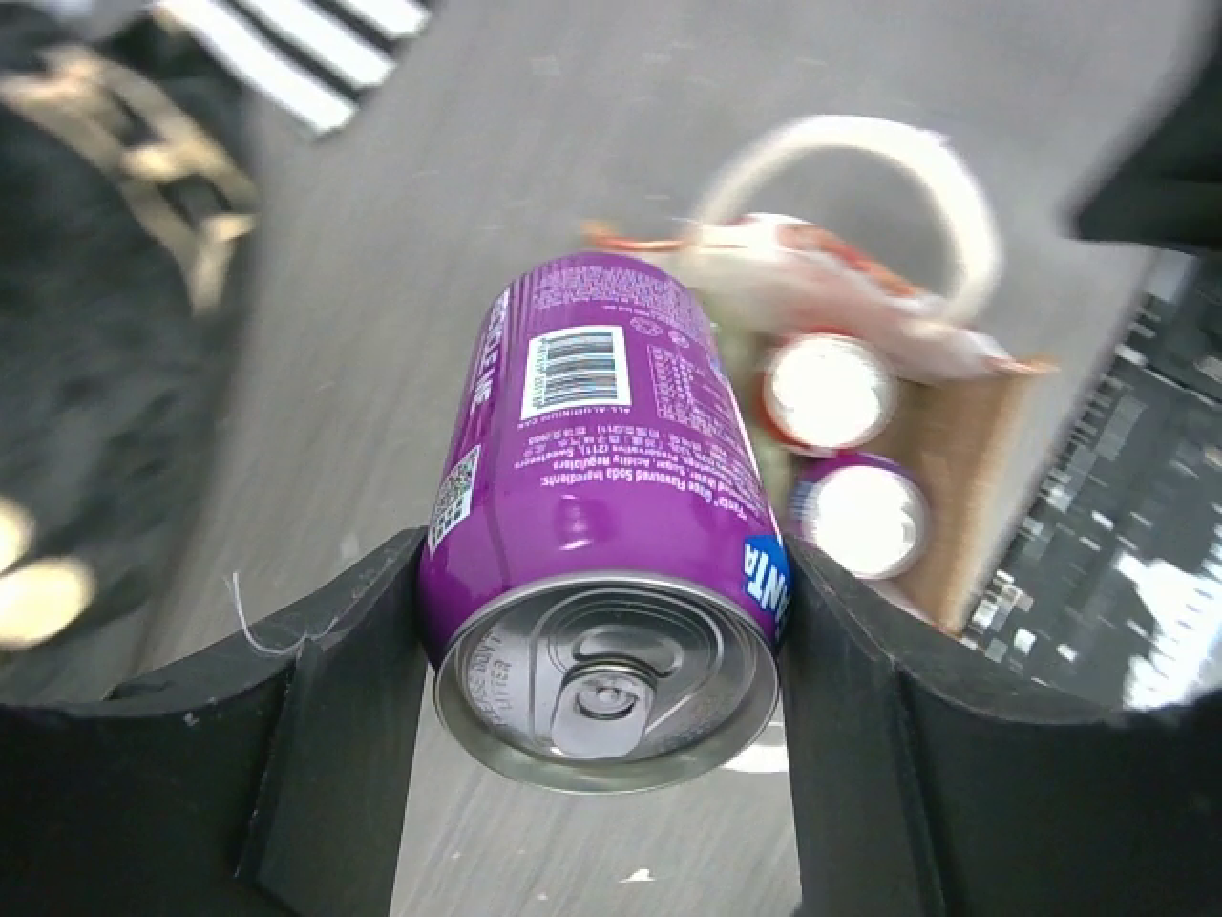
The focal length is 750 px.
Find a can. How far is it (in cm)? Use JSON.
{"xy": [608, 516], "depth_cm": 10.9}
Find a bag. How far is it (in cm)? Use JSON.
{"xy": [955, 537], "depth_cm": 33.4}
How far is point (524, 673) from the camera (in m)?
0.117
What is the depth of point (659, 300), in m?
0.165
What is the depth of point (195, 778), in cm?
5.9
